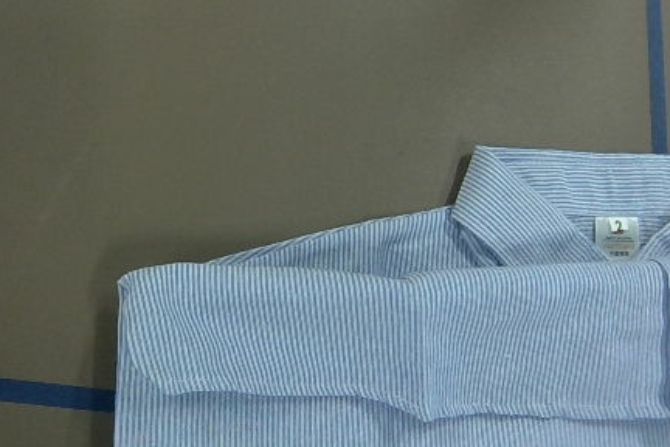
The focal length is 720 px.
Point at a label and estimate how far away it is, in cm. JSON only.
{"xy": [616, 235], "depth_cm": 39.1}
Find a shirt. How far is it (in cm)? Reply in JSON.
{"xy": [450, 377], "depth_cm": 33.7}
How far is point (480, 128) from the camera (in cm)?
39.4
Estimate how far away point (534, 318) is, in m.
0.34
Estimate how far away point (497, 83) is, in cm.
40.3
